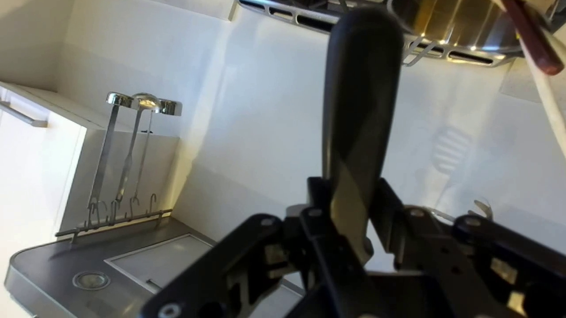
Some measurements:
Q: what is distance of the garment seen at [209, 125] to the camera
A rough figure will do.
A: No garment in view, so I can't say.
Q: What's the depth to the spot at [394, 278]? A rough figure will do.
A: Approximately 9 cm
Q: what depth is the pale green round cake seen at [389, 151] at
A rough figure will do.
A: There isn't a pale green round cake in this view.
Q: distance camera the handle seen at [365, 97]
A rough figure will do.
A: Approximately 12 cm
